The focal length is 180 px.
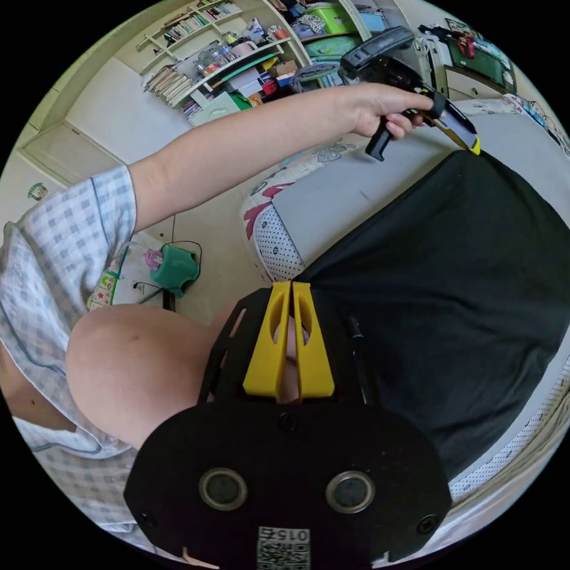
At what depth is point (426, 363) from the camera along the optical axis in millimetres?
185

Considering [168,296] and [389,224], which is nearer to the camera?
[389,224]

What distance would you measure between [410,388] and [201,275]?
2.297 metres

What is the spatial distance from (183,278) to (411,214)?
2.390m

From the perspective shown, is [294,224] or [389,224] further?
[294,224]

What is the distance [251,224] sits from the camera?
518 mm

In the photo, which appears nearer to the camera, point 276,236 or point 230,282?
point 276,236

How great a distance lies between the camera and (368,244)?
0.282 metres

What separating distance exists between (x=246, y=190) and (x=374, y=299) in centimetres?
245.9

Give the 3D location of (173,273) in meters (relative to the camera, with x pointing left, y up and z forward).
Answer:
(1.398, 0.149, 1.957)

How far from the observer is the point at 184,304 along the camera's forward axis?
212.0 cm

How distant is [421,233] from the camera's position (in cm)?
24.0

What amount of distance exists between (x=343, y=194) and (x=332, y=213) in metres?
0.065

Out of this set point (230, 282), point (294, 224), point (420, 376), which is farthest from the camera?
point (230, 282)

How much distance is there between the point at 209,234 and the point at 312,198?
7.308ft

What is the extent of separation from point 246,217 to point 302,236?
0.859ft

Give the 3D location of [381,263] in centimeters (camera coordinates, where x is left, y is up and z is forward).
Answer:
(-15.8, 3.6, 26.2)

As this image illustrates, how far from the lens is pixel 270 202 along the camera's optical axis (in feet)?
1.646

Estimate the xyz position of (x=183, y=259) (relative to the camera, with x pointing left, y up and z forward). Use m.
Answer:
(1.287, 0.321, 1.999)

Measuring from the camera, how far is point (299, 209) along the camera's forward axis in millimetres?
426

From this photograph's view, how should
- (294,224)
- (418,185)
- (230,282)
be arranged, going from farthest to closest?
(230,282)
(294,224)
(418,185)

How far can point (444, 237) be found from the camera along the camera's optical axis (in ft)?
0.709

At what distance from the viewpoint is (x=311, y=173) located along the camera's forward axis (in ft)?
1.521
